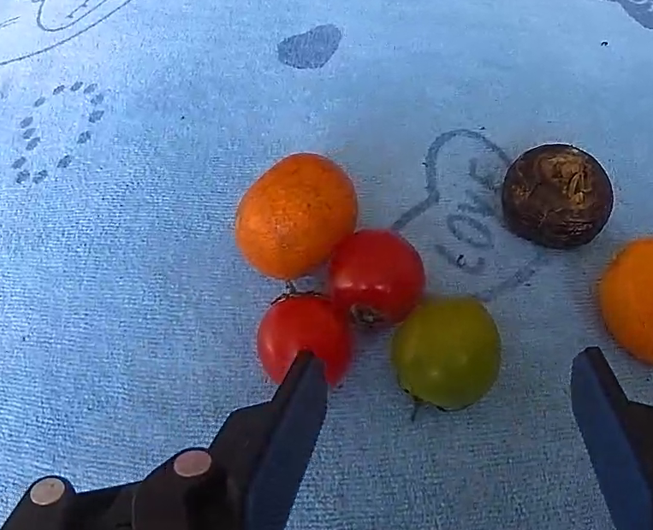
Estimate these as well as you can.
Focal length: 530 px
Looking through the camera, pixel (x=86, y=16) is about 27.7 cm away.
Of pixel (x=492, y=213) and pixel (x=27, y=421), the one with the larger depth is pixel (x=492, y=213).
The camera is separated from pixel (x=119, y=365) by 15.7 cm.
